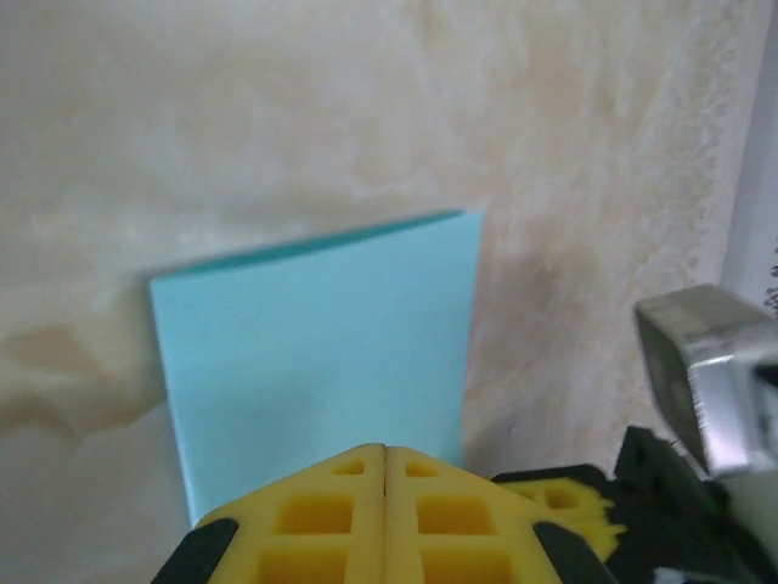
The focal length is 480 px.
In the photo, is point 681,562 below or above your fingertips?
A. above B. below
B. below
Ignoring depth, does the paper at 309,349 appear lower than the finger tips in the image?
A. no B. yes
A. no
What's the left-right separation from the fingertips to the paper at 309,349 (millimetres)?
Left 18 millimetres
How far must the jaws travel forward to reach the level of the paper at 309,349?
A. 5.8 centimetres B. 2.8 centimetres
B. 2.8 centimetres
